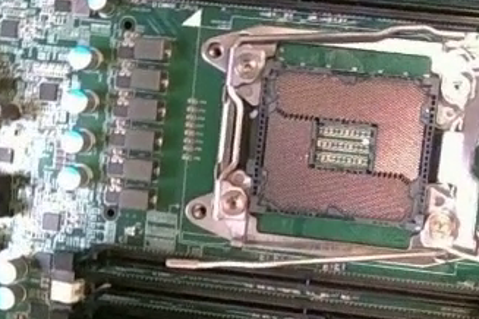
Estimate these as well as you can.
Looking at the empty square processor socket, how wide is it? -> 5.8 cm
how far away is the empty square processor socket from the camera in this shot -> 19.6 cm
